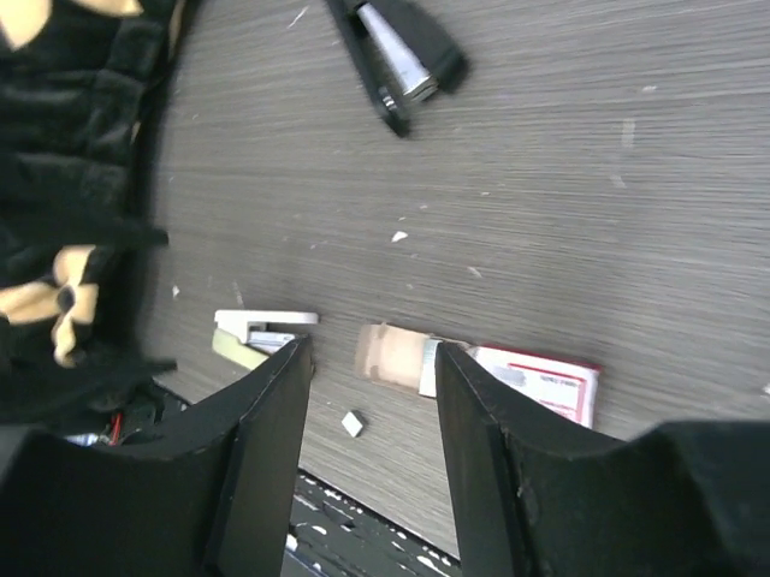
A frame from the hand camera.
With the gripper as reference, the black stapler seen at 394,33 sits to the right.
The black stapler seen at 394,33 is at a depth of three hundred twenty-three millimetres.
